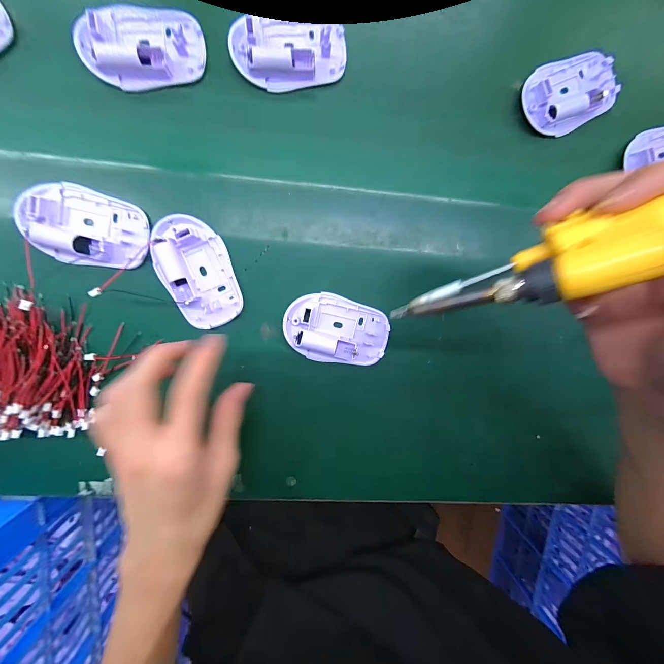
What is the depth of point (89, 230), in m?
0.238
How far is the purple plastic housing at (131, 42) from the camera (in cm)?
24.4
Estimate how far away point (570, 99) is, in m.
0.266
